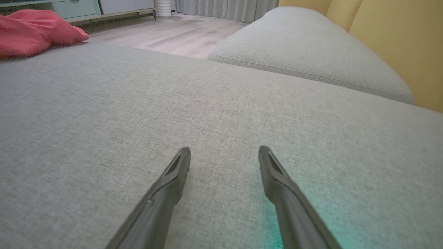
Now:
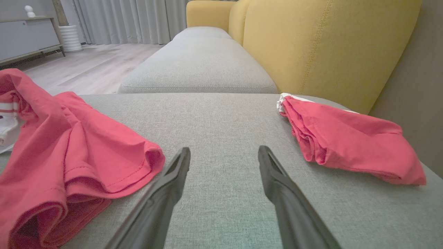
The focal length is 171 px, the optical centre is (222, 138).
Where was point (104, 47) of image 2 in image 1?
[189, 17]
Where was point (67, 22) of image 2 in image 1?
out of view
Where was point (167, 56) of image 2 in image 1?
[266, 30]
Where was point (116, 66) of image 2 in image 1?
[197, 37]
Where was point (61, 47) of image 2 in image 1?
[154, 11]
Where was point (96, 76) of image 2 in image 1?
[178, 44]
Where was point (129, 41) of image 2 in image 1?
[214, 15]
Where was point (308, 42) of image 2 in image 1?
out of view
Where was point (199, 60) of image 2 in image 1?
[308, 40]
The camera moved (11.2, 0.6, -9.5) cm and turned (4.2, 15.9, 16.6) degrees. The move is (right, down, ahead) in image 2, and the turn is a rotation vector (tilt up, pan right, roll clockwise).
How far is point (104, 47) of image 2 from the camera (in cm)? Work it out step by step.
In image 1: (189, 17)
Lens distortion: small
Without the rotation = (189, 17) rotated by (-4.2, -15.9, -16.6) degrees = (103, 43)
Shift in y = 43 − 47 = -4 px, too small to triangulate
Estimated depth ≈ 275.2 cm
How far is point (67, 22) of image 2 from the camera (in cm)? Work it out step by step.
In image 1: out of view, so can't triangulate
Estimated depth ≈ 241.2 cm
